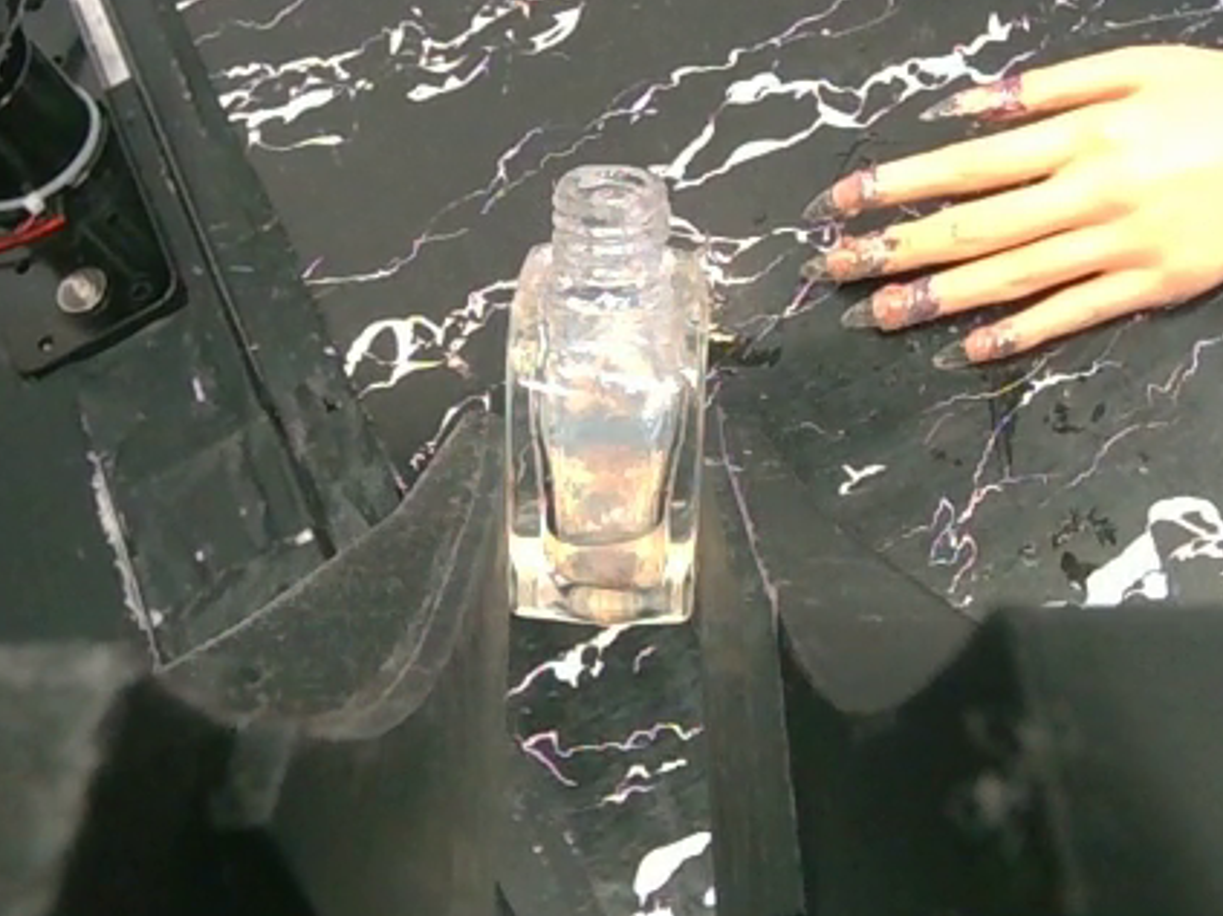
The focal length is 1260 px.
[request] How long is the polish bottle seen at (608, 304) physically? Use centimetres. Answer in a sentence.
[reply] From one end to the other, the polish bottle seen at (608, 304) is roughly 4.9 cm.
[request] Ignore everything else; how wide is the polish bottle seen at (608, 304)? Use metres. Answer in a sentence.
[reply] To grasp the polish bottle seen at (608, 304), the gripper must open about 0.020 m.
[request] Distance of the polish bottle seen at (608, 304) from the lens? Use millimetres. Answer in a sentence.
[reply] The polish bottle seen at (608, 304) is at a depth of 127 mm.
